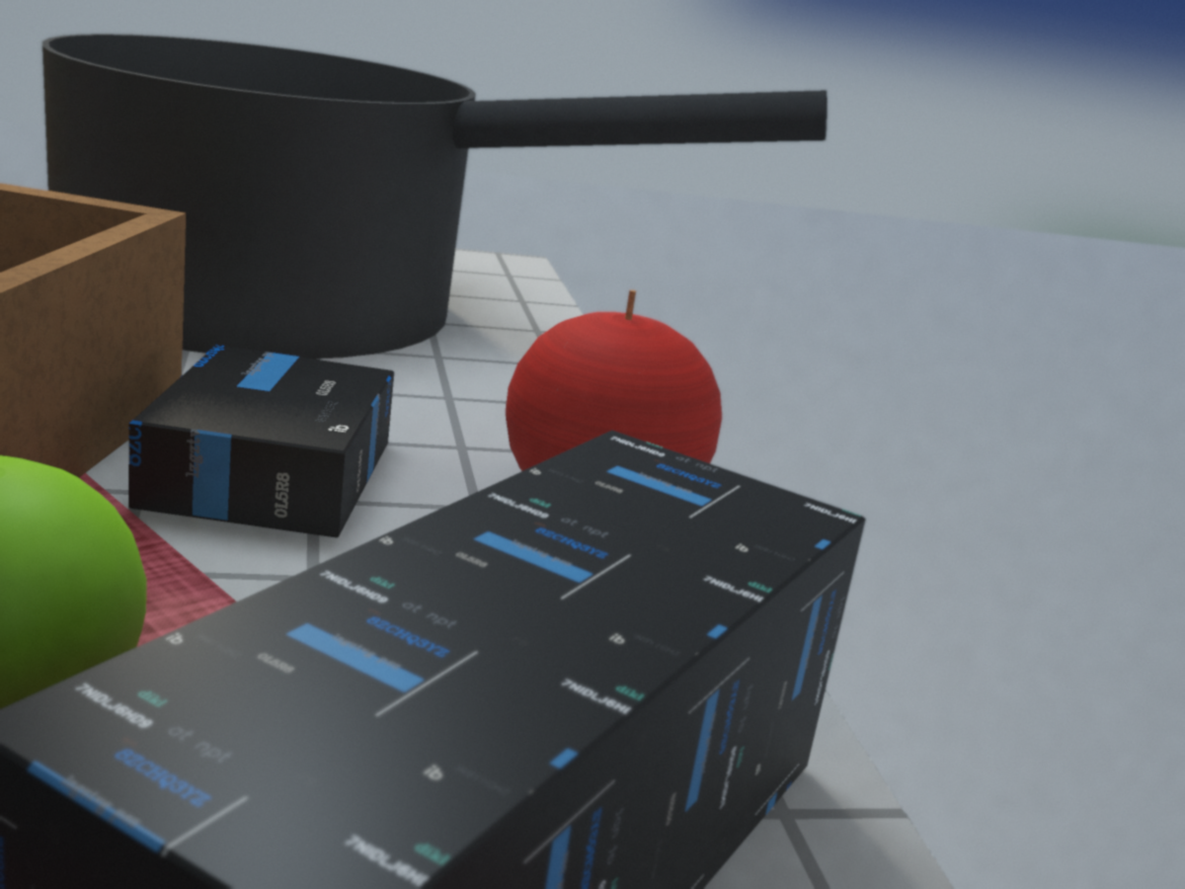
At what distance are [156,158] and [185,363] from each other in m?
0.086

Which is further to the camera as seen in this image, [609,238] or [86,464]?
[609,238]

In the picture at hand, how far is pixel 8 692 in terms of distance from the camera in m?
0.264

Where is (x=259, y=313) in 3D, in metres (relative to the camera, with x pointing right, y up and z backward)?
(-0.146, 0.057, -0.561)

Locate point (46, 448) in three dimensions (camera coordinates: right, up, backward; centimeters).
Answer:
(-17.2, -0.1, -40.3)

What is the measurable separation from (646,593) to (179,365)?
0.308 metres

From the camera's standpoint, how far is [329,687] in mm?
205

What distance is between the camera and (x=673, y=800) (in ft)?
0.798

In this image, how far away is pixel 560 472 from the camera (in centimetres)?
30.3

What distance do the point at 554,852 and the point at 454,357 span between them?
1.403 ft

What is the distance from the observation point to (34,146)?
406.6 centimetres

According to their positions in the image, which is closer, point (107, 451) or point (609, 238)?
point (107, 451)

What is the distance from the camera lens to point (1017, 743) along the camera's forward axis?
1.554m

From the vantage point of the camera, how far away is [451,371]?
0.589 meters

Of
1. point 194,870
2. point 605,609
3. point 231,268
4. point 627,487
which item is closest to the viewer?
point 194,870

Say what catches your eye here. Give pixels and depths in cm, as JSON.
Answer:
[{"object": "box", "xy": [262, 441], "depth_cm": 40.4}]

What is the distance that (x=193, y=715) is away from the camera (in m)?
0.193

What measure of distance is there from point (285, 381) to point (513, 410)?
0.084 meters
